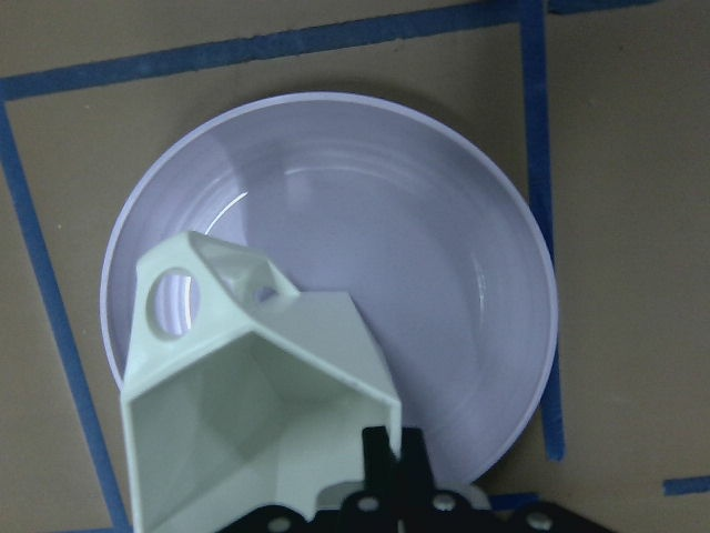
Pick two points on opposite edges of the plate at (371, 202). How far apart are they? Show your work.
Real size ≈ 19.1 cm
Edge pixels: (126, 205), (556, 334)
Size in pixels = √((556 - 126)² + (334 - 205)²) = 449 px
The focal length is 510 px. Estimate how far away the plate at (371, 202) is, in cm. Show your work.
Distance from the camera = focal length × real size / size in pixels = 510 × 19.1 / 449 = 21.7 cm
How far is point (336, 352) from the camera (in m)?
0.170
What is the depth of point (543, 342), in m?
0.226
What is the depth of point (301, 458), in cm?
20.2
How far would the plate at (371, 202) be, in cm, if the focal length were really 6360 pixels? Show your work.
Distance from the camera = focal length × real size / size in pixels = 6360 × 19.1 / 449 = 270.5 cm
